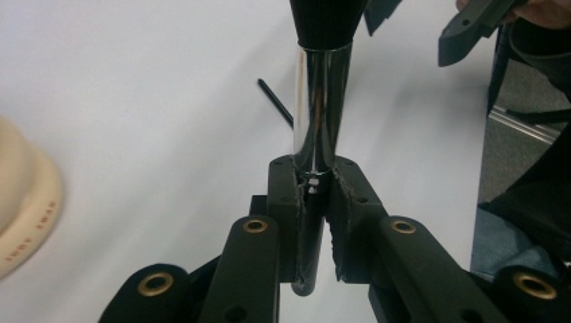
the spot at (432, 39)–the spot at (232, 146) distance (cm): 29.0
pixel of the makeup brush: (322, 115)
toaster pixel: No toaster visible
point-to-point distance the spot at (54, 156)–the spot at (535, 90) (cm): 184.5
